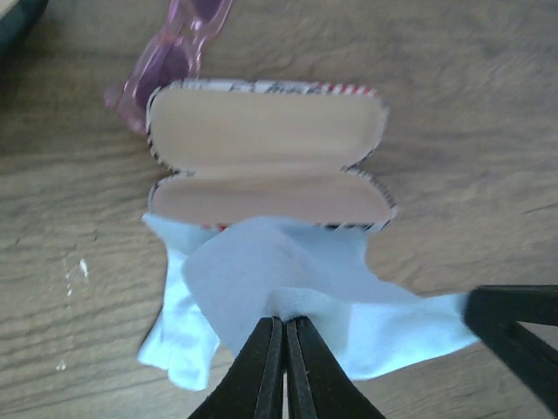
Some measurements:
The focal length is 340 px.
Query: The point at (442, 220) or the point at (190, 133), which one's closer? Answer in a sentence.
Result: That would be the point at (190, 133).
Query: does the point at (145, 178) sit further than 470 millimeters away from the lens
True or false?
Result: false
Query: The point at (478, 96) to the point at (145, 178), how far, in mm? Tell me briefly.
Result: About 292 millimeters, straight-line.
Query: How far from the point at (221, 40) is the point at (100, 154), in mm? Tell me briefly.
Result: Around 119 millimeters.
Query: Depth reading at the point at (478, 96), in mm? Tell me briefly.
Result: 306 millimeters.
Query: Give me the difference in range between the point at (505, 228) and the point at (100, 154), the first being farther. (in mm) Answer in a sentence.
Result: The gap is 82 millimeters.
